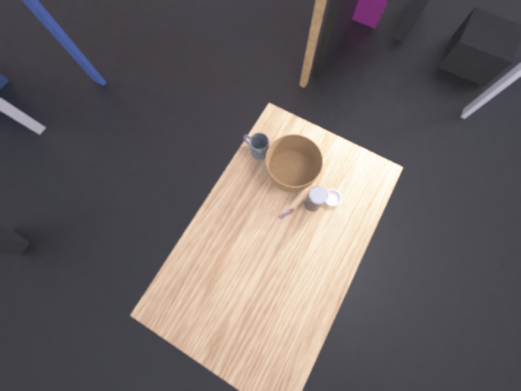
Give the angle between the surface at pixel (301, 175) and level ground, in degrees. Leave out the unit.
0
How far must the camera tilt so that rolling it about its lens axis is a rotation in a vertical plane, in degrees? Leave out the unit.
74
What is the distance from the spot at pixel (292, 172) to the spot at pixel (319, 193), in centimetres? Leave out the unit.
19
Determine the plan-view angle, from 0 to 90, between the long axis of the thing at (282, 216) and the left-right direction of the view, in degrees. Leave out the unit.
27
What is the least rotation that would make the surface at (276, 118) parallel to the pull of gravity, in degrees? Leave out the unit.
90
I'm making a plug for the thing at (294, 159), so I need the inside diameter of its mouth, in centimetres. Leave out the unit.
20
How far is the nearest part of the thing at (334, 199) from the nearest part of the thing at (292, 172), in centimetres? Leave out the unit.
6
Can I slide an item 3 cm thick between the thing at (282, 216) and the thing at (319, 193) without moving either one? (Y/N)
Y
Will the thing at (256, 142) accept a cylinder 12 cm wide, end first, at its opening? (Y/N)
N
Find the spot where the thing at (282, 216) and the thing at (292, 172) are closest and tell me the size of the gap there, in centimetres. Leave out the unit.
6
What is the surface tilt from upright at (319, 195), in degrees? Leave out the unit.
90
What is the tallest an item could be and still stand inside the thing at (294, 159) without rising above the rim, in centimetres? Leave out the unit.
11
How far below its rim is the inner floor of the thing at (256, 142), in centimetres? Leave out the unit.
9
